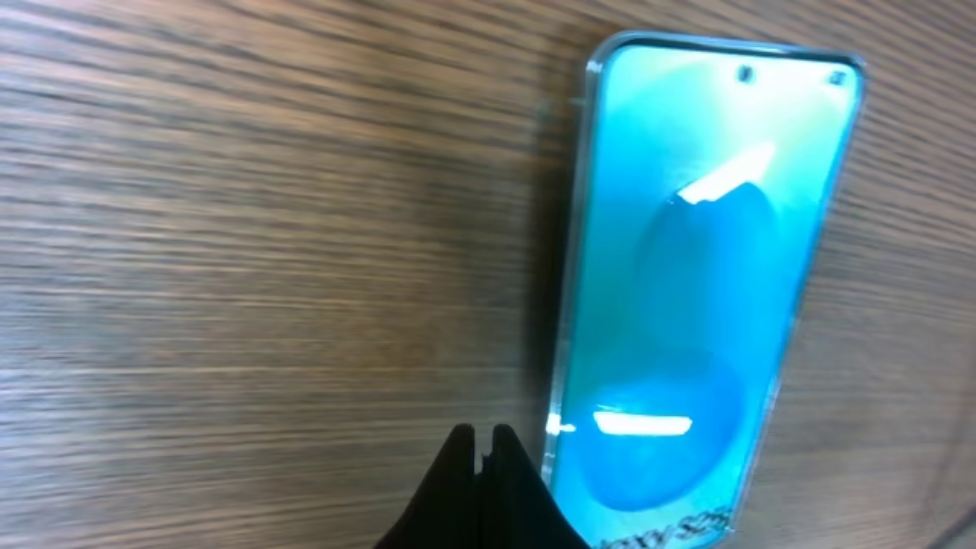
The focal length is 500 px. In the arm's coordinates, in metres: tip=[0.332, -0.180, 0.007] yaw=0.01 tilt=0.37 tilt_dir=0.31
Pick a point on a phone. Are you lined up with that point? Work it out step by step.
Phone: at (720, 116)
Going straight down, the gripper lands at: (453, 395)
Gap right in the picture ~ 0.054 m
Gap up in the picture ~ 0.061 m
Picture right, in the arm's axes = (cos(yaw), sin(yaw)) = (cos(0.01), sin(0.01)) = (1.000, 0.010)
Picture up, in the arm's axes = (-sin(yaw), cos(yaw)) = (-0.010, 1.000)
Move = gap right * picture right + gap up * picture up = 0.054 * (1.000, 0.010) + 0.061 * (-0.010, 1.000) = (0.053, 0.062) m
Goal = tip + move = (0.332, -0.180) + (0.053, 0.062) = (0.385, -0.118) m
Length of the move = sqrt(0.053**2 + 0.062**2) = 0.082 m
Lined up (within 0.02 m)? 0.082 >= 0.02, so no
